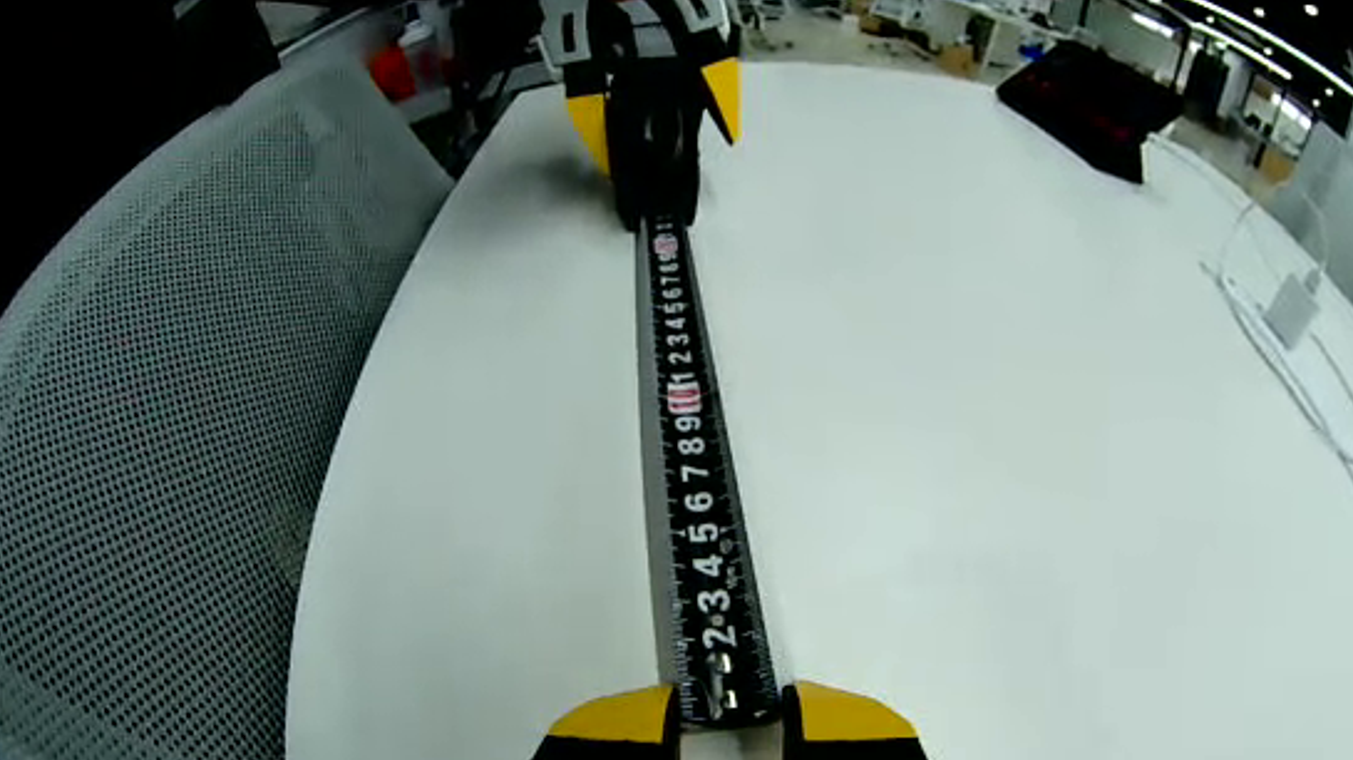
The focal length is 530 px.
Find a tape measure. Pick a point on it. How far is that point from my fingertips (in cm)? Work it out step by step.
Where the fingertips would meet: pixel (749, 665), depth ≈ 12.5 cm
Tape measure: pixel (703, 565), depth ≈ 13.9 cm
Ahead = object depth - fingertip depth = 13.9 - 12.5 = 1.4 cm
Right of the fingertips ≈ -1.2 cm
Down from the fingertips ≈ -2.4 cm
Distance = √(ahead² + right² + down²) = √(1.4² + (-1.2)² + (-2.4)²) = 3.0 cm
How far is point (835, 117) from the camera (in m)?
0.359
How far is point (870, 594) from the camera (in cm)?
14.0
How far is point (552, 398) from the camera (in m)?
0.180
